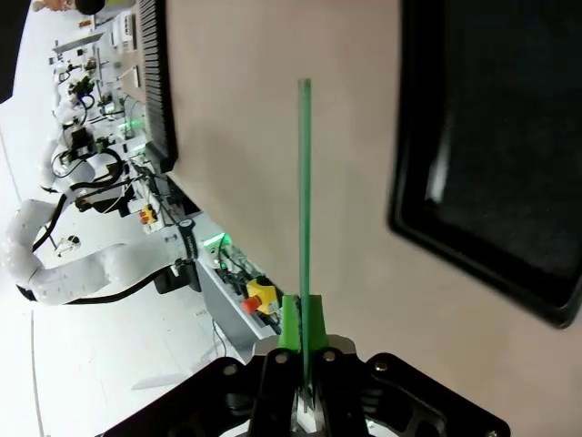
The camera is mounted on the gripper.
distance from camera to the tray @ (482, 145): 0.157 m
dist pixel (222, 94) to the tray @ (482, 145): 0.371 m
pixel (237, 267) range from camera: 1.010 m
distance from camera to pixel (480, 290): 0.196 m
